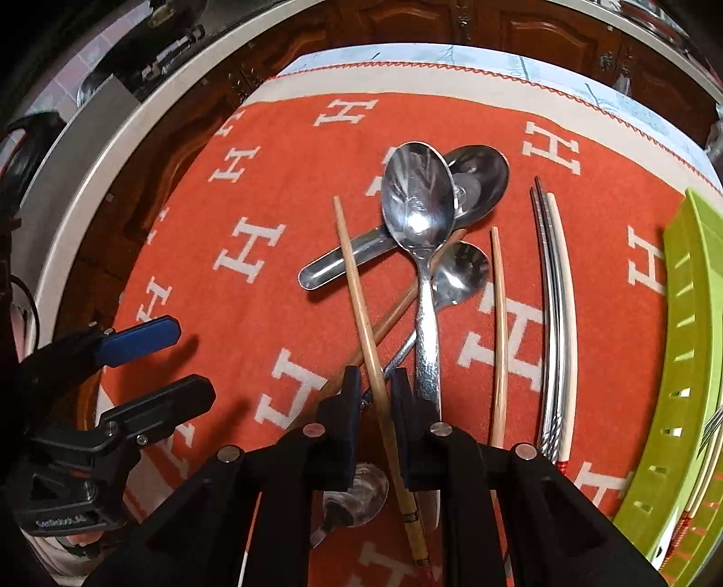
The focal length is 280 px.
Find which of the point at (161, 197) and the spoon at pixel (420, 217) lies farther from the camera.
point at (161, 197)
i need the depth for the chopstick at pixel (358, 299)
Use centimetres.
13.9
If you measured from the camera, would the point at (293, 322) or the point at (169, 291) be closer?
point at (293, 322)
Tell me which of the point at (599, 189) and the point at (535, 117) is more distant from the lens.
point at (535, 117)
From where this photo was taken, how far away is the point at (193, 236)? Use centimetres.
19.7
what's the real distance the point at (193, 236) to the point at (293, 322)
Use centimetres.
13.9
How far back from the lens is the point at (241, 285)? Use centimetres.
16.7
